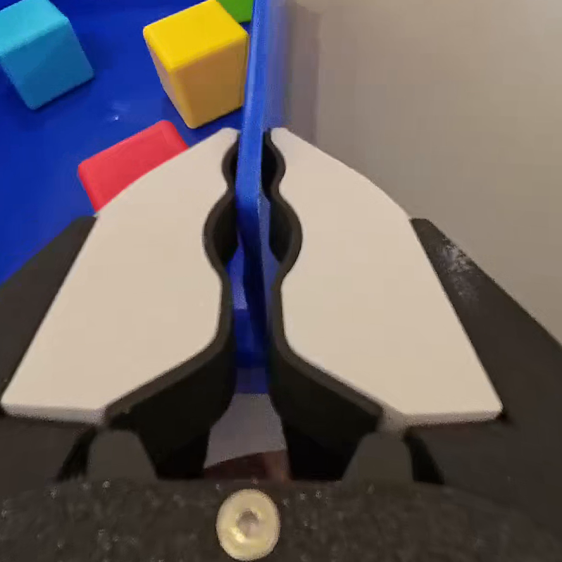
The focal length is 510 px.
Q1. Give the depth of the light blue cube located at column 34, row 48 relative to the camera. Say it as you would aloud.
A1. twenty-four centimetres

Q2. What's the z-distance of the point at column 534, row 101 from the camera? Say it as you would aloud.
A2. twenty-four centimetres

Q3. Depth estimate for the point at column 245, row 142, please. Say it as you would aloud.
A3. twelve centimetres

Q4. Is it the point at column 428, row 228 or the point at column 61, row 462 that's closer to the camera?
A4. the point at column 61, row 462

Q5. Who's farther from the camera here, the point at column 468, row 141 or the point at column 228, row 423?
A5. the point at column 468, row 141

Q6. Is the point at column 152, row 430 less than 20 centimetres from the camera? True or false?
A6. true

